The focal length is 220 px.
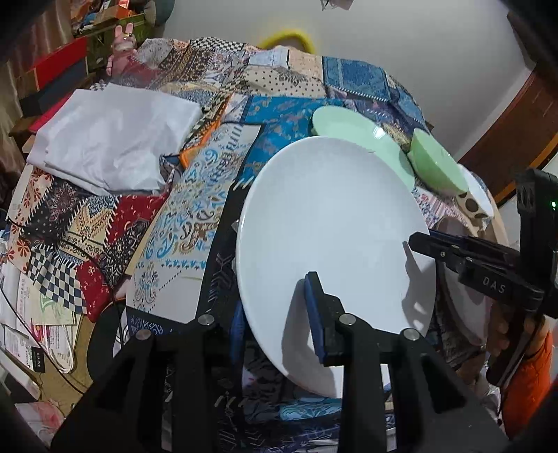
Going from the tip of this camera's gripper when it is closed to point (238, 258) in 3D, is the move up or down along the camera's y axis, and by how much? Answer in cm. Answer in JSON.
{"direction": "up", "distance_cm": 2.0}

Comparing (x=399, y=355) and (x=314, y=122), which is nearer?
(x=399, y=355)

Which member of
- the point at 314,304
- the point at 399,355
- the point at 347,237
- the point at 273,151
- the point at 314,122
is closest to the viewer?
the point at 399,355

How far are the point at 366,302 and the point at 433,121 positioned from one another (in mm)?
2246

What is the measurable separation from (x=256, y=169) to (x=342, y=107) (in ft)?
0.746

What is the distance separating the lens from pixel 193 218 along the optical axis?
190 millimetres

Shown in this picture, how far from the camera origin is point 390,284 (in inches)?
6.26

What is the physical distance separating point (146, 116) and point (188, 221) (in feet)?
1.160

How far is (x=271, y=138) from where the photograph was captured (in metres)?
0.230

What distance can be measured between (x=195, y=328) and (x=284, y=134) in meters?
0.228

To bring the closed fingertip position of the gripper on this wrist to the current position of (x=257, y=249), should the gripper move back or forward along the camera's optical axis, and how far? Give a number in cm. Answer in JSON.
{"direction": "back", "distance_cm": 2.2}

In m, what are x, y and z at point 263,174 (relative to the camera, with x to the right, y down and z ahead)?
(-0.009, -0.028, 0.116)

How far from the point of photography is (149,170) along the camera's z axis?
0.346 meters

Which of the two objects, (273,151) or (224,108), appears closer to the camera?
(273,151)

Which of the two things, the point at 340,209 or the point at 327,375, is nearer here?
the point at 327,375

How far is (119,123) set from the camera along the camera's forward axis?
1.116 ft

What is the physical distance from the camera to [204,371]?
0.166 feet

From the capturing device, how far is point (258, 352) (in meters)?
0.127

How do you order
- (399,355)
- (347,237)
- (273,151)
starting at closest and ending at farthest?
(399,355), (347,237), (273,151)

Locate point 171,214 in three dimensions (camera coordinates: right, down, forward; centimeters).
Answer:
(-11.5, -1.2, 20.8)

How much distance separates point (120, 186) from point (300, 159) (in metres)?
0.368

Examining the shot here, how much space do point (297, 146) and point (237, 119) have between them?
198mm

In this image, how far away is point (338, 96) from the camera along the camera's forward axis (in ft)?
1.513

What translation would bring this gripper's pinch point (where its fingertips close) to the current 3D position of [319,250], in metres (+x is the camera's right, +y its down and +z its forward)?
(0.026, -0.018, 0.010)

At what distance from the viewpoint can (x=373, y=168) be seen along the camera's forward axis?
0.172 meters

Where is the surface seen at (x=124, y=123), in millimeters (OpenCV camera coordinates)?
(-346, -227, 344)

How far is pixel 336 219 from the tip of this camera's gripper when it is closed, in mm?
63
